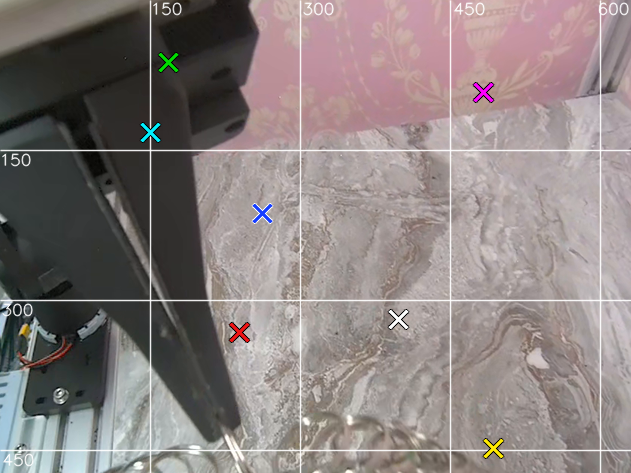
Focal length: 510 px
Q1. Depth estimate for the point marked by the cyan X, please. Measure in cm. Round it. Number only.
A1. 11

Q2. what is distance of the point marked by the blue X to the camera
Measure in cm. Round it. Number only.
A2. 62

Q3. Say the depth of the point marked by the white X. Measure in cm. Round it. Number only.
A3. 51

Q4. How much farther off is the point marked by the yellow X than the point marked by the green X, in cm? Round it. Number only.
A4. 31

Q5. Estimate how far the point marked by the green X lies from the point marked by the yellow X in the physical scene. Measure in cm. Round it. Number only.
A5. 41

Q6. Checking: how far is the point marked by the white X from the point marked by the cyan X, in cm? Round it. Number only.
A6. 43

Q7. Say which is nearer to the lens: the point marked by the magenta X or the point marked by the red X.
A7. point marked by the red X

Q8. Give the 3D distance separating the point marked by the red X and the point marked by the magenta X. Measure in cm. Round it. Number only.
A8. 56

